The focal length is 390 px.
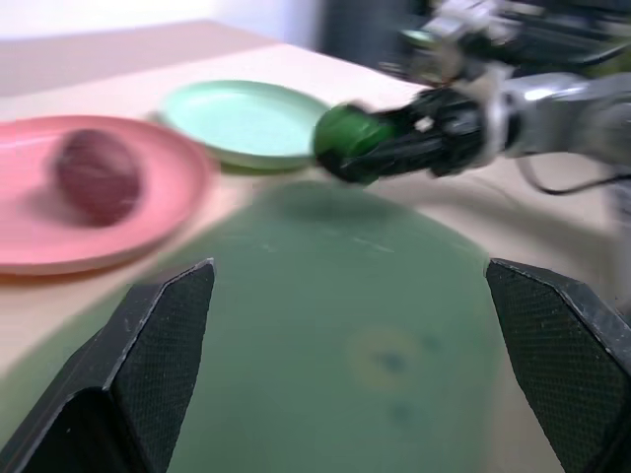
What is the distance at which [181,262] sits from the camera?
0.252 m

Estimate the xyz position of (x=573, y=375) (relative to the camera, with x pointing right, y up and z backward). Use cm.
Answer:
(4.5, -2.4, -6.8)

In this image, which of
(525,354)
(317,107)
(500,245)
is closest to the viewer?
(525,354)

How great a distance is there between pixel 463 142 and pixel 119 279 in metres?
0.249

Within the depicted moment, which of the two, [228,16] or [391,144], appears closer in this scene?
[391,144]

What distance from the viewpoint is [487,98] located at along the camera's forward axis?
282 mm

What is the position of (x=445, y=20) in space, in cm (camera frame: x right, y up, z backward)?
(9.1, 15.3, -27.1)

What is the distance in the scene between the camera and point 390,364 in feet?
0.709

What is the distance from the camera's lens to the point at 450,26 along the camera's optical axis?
0.270 m

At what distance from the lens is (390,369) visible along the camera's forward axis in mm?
213

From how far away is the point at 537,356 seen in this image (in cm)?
7.9

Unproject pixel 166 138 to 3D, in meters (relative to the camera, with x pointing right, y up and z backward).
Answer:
(-0.132, 0.088, -0.342)

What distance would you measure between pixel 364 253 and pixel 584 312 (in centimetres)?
22.1

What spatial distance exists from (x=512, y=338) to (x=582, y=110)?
11.27 inches

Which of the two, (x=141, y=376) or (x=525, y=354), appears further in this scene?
(x=525, y=354)

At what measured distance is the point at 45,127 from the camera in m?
0.324

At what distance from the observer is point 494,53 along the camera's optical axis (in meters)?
0.278

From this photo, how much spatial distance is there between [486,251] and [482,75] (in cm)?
13.5

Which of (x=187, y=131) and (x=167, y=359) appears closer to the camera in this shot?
(x=167, y=359)

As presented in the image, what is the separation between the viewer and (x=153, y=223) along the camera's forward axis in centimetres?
27.6

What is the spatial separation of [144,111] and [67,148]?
211 mm

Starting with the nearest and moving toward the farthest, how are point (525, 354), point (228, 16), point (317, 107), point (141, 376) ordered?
point (141, 376), point (525, 354), point (317, 107), point (228, 16)

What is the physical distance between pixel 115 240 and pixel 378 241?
0.610 ft
